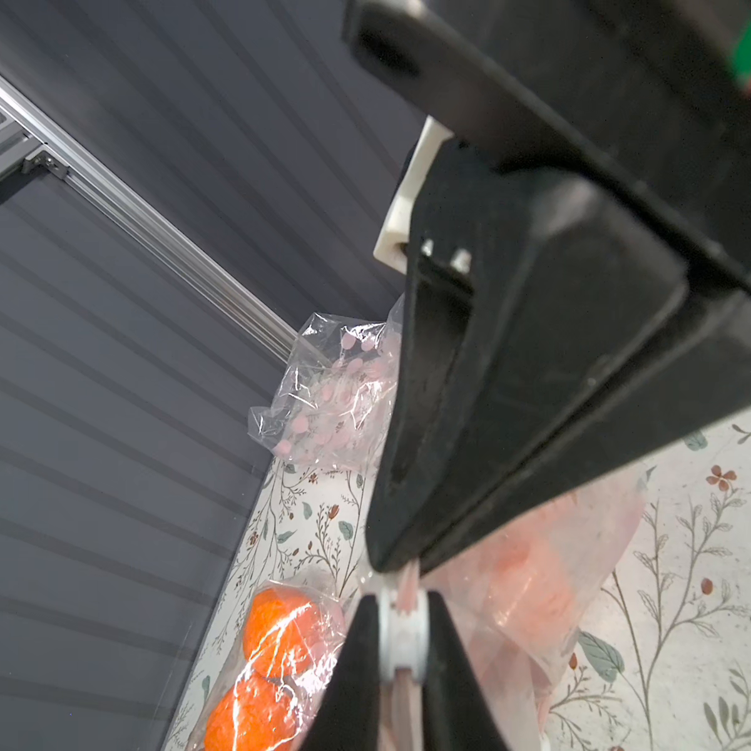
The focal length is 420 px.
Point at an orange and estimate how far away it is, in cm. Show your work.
Location: (255, 718)
Opposite edges: (213, 711), (295, 711)
Span in pixels = 295 - 213 = 82 px
Real span ≈ 6.3 cm
Depth = focal length * real span / span in pixels = 420 * 6.3 / 82 = 32.3 cm
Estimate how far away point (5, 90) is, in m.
0.477
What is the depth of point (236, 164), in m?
0.502
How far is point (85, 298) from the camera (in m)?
0.521
